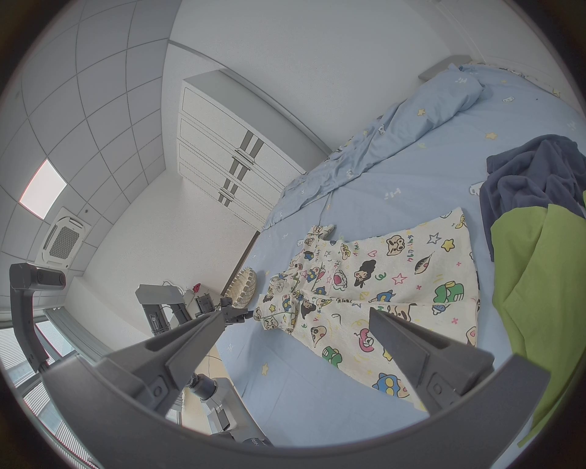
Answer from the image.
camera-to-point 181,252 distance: 3.0 metres
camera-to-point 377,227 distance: 0.4 metres
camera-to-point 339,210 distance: 0.6 metres
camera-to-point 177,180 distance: 3.2 metres
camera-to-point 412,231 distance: 0.3 metres
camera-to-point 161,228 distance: 2.8 metres
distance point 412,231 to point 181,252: 3.8 metres
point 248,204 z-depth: 2.2 metres
